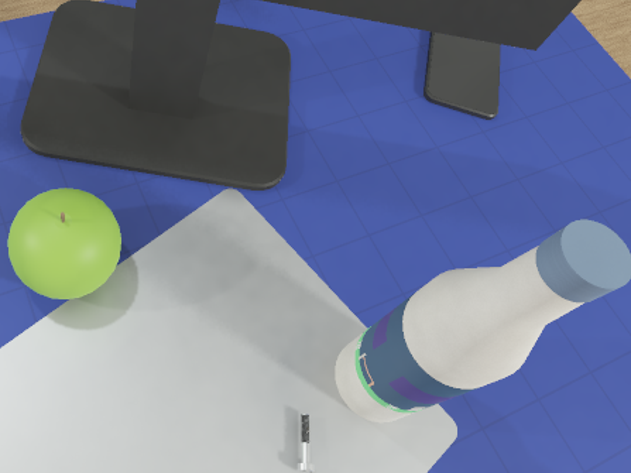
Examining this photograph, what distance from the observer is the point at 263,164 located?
514mm

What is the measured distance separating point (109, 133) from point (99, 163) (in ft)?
0.090

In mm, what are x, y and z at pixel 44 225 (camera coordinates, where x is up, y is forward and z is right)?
(6, 375, -171)

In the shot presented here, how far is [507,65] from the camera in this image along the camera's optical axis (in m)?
0.661

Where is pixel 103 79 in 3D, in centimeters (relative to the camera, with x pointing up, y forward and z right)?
(13.3, 50.2, -17.8)

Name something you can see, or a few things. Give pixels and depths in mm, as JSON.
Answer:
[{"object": "phone", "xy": [463, 75], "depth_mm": 626}, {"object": "bottle", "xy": [476, 324], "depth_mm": 326}]

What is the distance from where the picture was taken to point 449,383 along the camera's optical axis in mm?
361

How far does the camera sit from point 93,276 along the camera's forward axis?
392 mm

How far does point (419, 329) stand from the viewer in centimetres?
35.2

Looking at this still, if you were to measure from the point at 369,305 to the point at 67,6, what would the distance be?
0.368 meters

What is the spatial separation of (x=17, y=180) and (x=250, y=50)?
9.44 inches

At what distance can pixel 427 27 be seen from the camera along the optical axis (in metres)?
0.461

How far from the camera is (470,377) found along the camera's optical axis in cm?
34.6

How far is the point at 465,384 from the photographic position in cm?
35.8
